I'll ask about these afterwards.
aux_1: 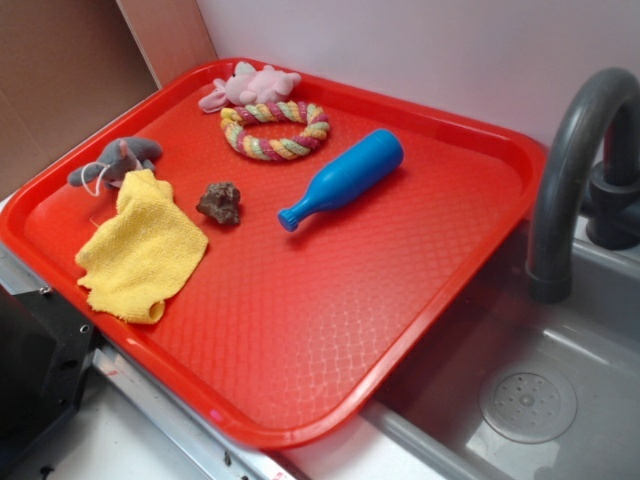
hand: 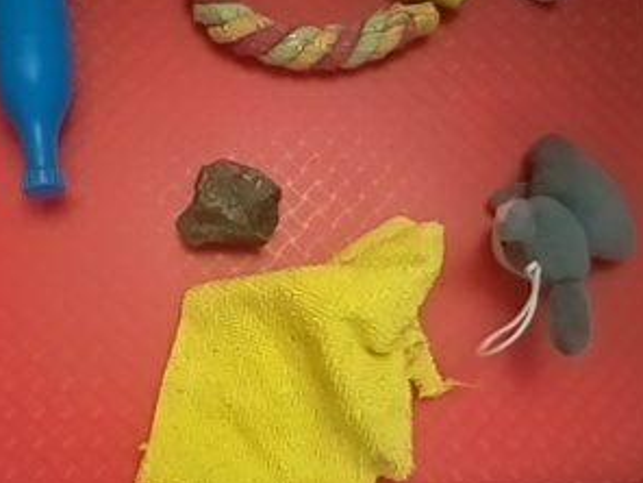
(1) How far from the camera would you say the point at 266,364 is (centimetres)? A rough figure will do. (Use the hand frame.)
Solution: ~28 centimetres
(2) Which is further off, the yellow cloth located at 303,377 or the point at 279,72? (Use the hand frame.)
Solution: the point at 279,72
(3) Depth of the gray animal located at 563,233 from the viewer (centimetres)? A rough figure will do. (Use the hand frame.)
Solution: ~28 centimetres
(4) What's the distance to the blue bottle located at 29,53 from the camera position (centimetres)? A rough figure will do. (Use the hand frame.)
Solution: ~28 centimetres
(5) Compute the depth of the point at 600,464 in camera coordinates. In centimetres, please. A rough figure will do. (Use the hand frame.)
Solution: ~30 centimetres
